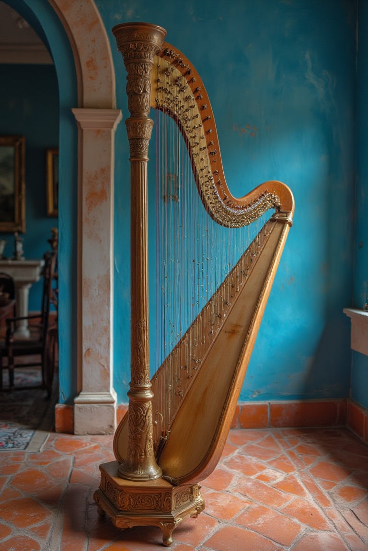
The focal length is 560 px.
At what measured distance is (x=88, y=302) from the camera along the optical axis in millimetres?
3773

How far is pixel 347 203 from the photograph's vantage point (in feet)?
13.1

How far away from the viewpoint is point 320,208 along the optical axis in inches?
157

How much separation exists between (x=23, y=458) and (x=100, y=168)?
75.2 inches

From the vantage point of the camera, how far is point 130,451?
242cm

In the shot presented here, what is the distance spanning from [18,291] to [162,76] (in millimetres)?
5926

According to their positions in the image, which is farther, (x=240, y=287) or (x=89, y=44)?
(x=89, y=44)

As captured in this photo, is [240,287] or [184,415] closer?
[184,415]

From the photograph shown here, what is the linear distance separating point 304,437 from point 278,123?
2193mm

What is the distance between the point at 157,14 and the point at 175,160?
1.00 m

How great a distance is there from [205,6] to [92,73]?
918mm

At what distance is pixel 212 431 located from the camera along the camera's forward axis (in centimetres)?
235

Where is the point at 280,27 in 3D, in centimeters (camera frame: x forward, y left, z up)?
(387, -67, 173)

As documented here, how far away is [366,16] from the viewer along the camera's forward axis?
379 centimetres

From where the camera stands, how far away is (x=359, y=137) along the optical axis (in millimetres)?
3945

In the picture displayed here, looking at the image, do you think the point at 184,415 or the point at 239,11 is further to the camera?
the point at 239,11

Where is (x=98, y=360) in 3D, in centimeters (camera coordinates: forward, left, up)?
(379, 58, -58)

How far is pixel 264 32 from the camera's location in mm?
3861

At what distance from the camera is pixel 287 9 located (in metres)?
3.87

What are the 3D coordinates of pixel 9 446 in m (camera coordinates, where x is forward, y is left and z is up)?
(3.55, 1.11, -1.10)

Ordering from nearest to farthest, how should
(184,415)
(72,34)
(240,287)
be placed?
(184,415)
(240,287)
(72,34)

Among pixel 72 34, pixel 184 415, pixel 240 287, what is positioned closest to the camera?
pixel 184 415

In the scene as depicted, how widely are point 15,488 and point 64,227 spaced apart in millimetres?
1692
